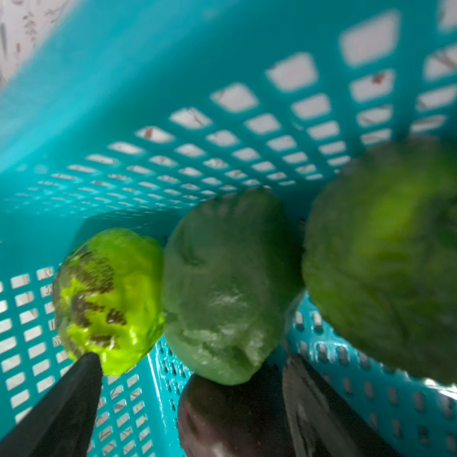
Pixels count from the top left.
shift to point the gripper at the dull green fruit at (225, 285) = right: 1.1 centimetres; up: 2.9 centimetres
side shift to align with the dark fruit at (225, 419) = right: 1.4 centimetres
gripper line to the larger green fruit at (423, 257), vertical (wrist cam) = up: 5.9 centimetres
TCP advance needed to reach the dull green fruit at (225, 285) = 1.1 centimetres
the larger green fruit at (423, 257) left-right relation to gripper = right
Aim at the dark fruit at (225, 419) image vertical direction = down
